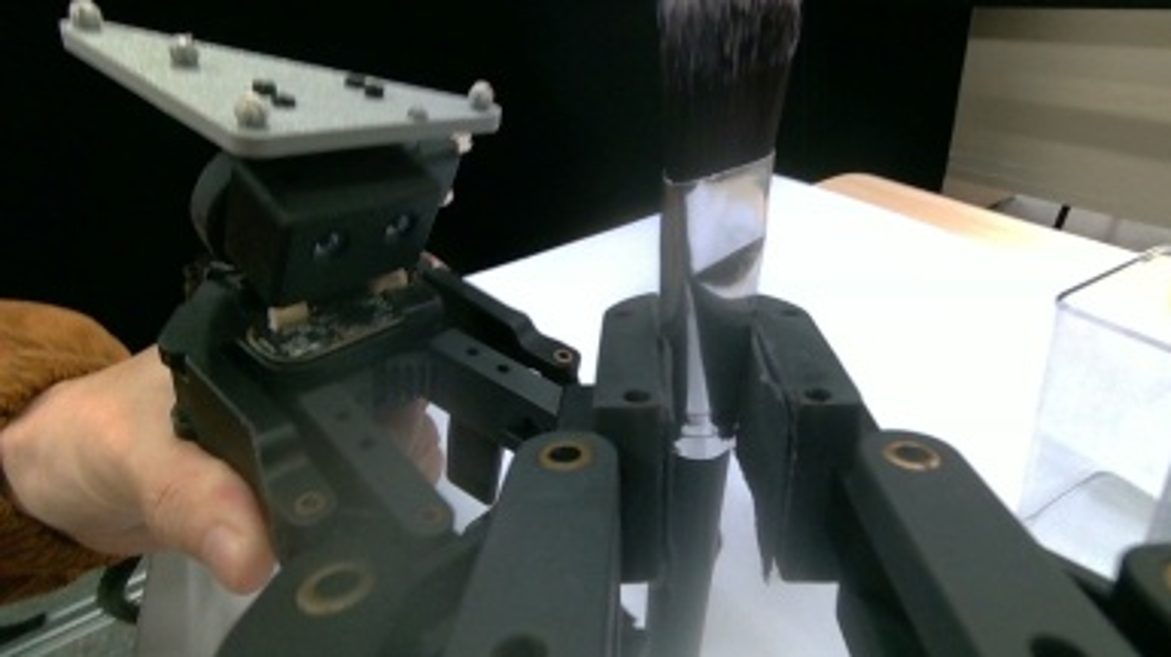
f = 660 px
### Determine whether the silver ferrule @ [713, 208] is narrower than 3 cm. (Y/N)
Y

